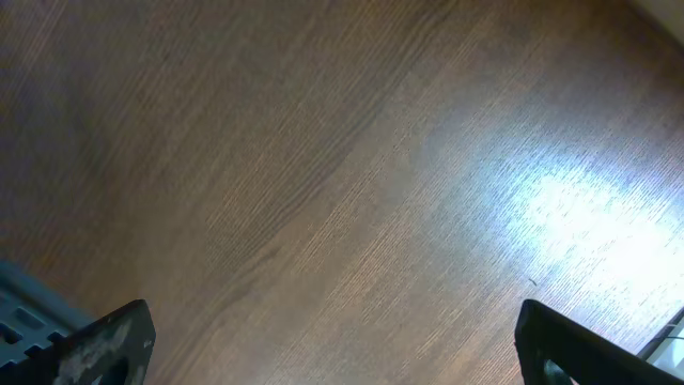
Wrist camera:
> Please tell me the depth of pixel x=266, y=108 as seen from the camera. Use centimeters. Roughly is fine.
32cm
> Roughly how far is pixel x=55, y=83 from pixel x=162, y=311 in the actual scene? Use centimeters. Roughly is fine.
23cm
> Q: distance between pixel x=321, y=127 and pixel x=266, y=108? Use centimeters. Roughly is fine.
5cm
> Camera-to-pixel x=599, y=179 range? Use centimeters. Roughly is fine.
33cm
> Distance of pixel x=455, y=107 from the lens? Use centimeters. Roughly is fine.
32cm
